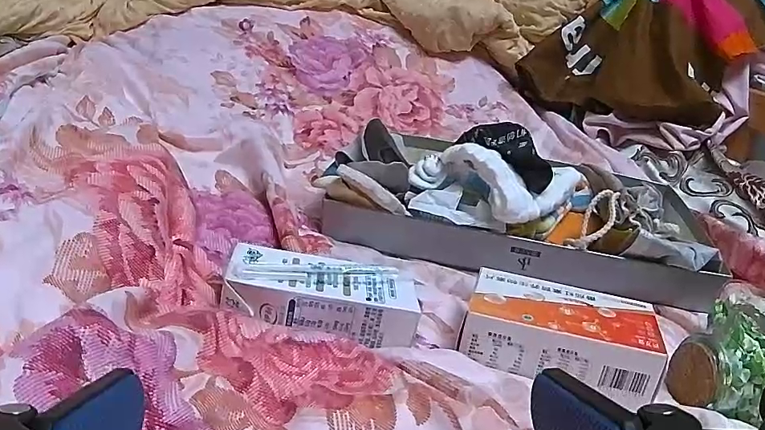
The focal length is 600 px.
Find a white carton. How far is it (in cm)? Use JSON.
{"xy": [322, 298], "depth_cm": 33.2}
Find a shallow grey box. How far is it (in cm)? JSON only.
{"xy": [491, 242], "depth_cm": 45.5}
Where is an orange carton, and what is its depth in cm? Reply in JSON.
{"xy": [563, 331], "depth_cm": 32.9}
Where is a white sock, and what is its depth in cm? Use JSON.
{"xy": [500, 175], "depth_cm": 43.9}
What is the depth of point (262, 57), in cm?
79.5
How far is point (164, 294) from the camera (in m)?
0.306
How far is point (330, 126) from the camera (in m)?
0.755
